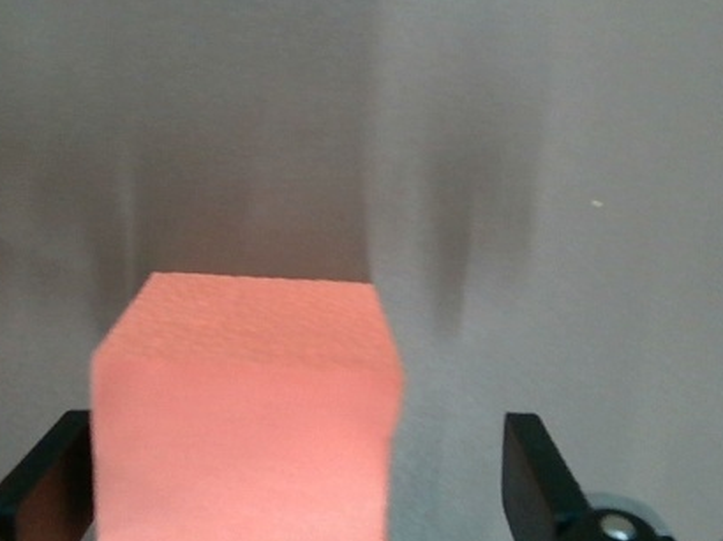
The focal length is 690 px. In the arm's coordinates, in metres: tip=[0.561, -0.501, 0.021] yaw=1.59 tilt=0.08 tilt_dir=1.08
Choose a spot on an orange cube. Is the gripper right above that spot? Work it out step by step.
Orange cube: pixel (244, 434)
Spot straight below the gripper: (303, 452)
Gap right in the image: about -0.011 m
Gap up in the image: about 0.024 m
Image right, in the arm's axes = (cos(yaw), sin(yaw)) = (cos(1.59), sin(1.59)) = (-0.019, 1.000)
Image up, in the arm's axes = (-sin(yaw), cos(yaw)) = (-1.000, -0.019)
Move = gap right * image right + gap up * image up = -0.011 * (-0.019, 1.000) + 0.024 * (-1.000, -0.019) = (-0.024, -0.011) m
Target = tip + move = (0.561, -0.501) + (-0.024, -0.011) = (0.537, -0.512) m
Distance to move = sqrt((-0.024)^2 + (-0.011)^2) = 0.026 m
Lined up (within 0.02 m)? 0.026 >= 0.02, so no
